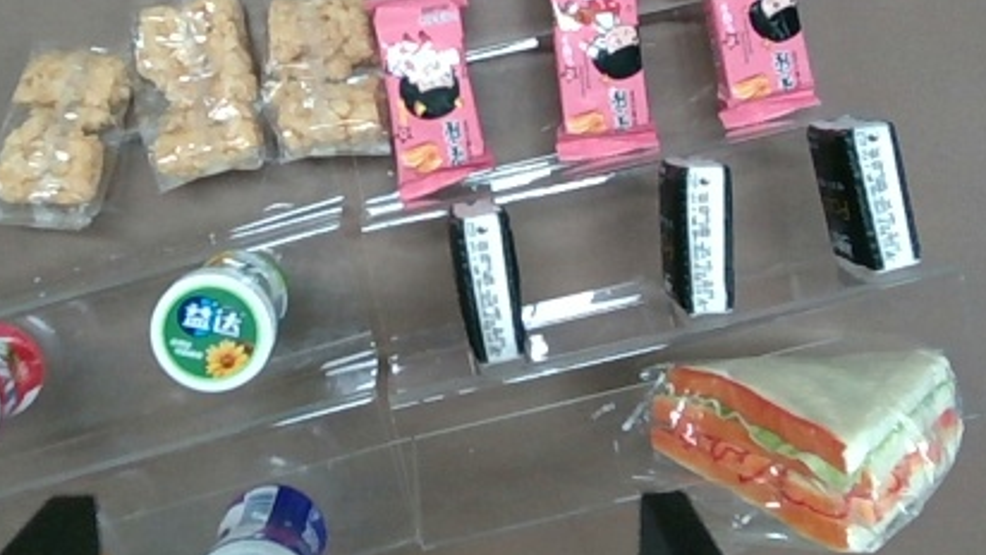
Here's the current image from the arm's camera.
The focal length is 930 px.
* **the wrapped sandwich at 812,446 - width:** 9 centimetres
* **physical length of the wrapped sandwich at 812,446:** 14 centimetres
* **camera depth of the wrapped sandwich at 812,446:** 38 centimetres
